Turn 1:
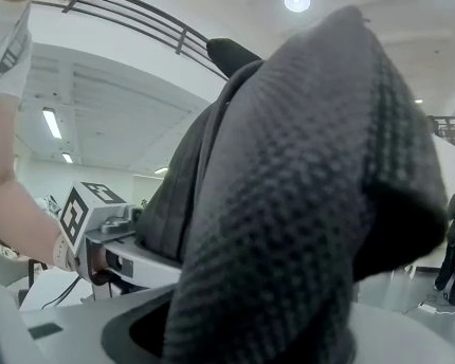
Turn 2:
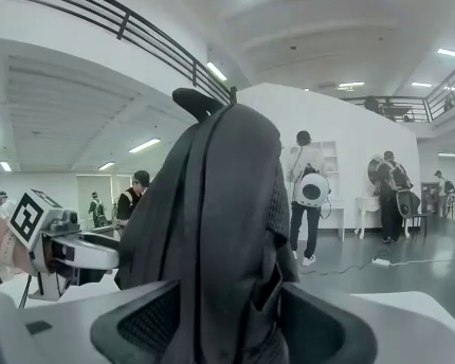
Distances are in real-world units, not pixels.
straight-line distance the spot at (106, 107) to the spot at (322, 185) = 3.00 metres
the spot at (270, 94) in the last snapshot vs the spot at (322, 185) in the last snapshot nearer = the spot at (322, 185) in the last snapshot
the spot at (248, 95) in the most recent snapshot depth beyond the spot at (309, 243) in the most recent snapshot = 1.63 metres
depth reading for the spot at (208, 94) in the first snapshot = 1.83 metres
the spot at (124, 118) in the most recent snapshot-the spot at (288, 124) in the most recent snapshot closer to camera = the spot at (124, 118) in the most recent snapshot
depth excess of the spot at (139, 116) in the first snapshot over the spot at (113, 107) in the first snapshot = 0.34 metres
